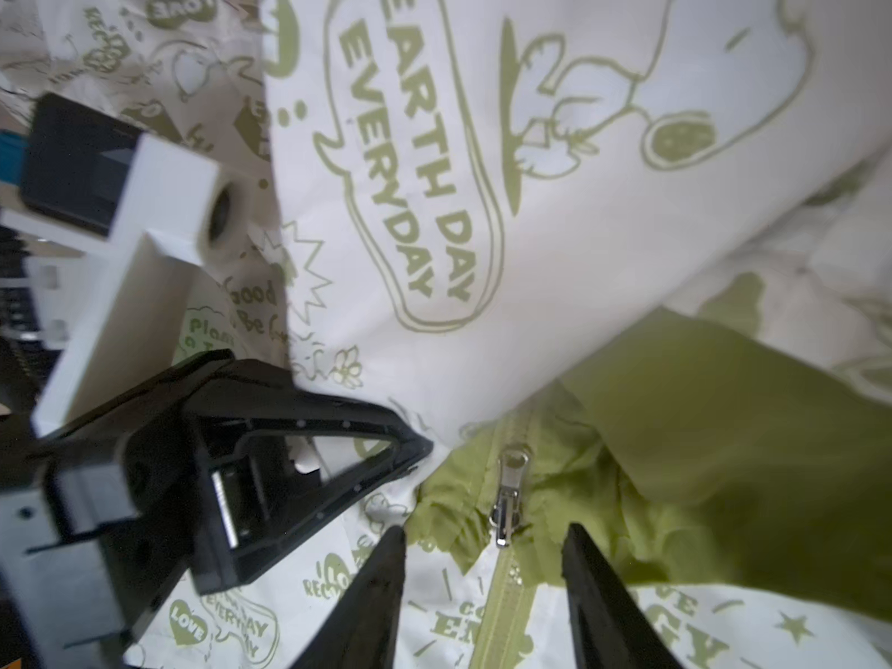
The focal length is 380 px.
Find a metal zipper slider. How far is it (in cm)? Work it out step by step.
Pixel: (511, 458)
Edge pixels: (501, 548), (515, 447)
Apparent span = √((515 - 501)² + (548 - 447)²) = 102 px
Physical span ≈ 3.8 cm
Distance from the camera = focal length · physical span / apparent span = 380 · 3.8 / 102 = 14.2 cm
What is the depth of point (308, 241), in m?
0.096
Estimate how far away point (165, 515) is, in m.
0.116
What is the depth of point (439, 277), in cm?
9.5
